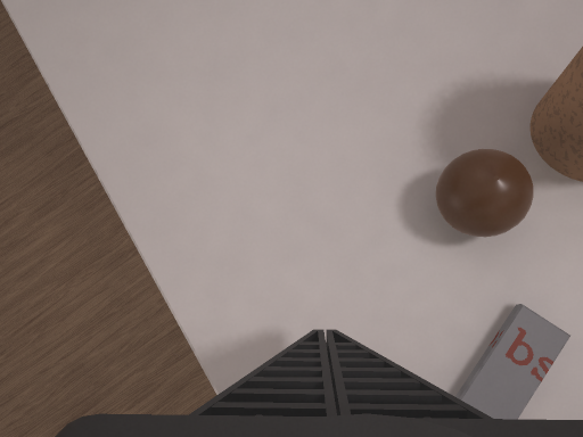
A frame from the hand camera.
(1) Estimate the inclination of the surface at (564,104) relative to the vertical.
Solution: 1°
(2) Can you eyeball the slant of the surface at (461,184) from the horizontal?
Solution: 39°
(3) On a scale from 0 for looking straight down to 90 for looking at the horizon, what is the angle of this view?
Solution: 18°
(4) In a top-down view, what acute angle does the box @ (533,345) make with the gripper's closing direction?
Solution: 53°
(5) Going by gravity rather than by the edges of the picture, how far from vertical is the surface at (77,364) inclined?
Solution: 90°
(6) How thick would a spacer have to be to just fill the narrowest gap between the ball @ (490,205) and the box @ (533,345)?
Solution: 3.2 cm
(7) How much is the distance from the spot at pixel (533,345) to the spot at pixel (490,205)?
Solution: 6.5 cm
